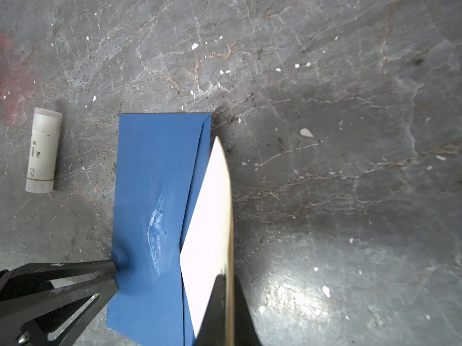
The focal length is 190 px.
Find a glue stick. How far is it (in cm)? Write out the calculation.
Location: (43, 150)
Endpoints: (38, 193), (48, 110)
Apparent size = sqrt((48 - 38)^2 + (193 - 110)^2) = 84 px
Real size ≈ 9.6 cm
Depth = focal length * real size / apparent size = 190 * 9.6 / 84 = 21.7 cm
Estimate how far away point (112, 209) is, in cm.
21.6
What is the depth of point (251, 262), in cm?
15.6
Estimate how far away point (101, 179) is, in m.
0.22
